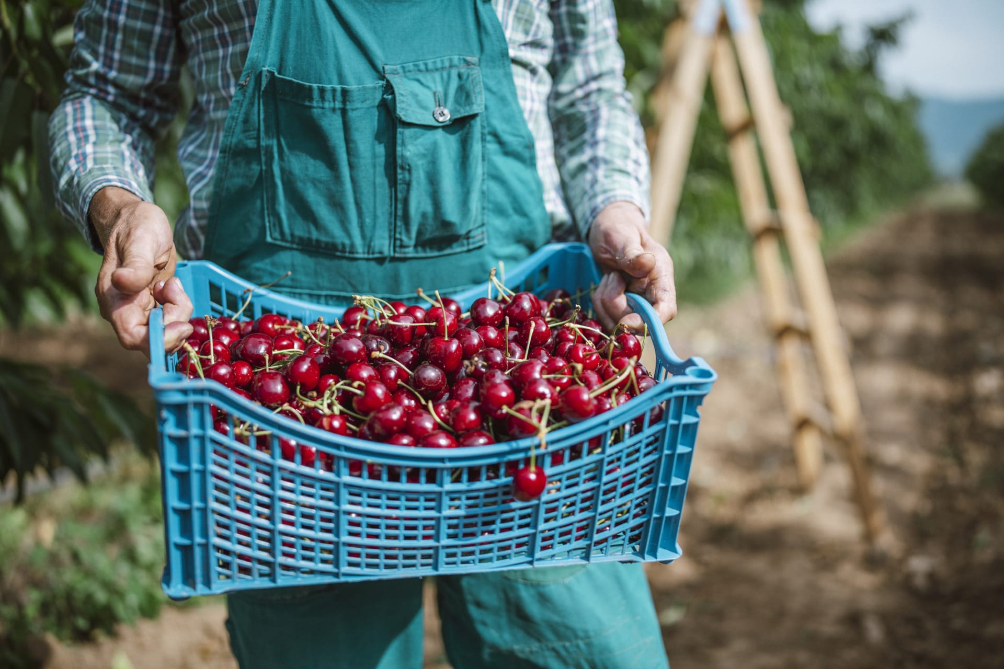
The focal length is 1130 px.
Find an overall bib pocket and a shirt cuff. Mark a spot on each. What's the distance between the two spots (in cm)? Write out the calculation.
Overall bib pocket: pixel (440, 157), depth ~ 129.0 cm
Shirt cuff: pixel (95, 185), depth ~ 123.1 cm
Offset in the image plane ~ 37.4 cm
Depth offset = 129.0 - 123.1 = 5.9 cm
Total distance = sqrt(offset in the image plane**2 + depth offset**2) = sqrt(37.4**2 + 5.9**2) = 37.9 cm
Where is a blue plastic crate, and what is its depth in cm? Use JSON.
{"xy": [451, 488], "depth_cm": 103.8}
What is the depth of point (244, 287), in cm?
130.1
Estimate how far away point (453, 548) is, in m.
1.077
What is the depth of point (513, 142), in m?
1.330
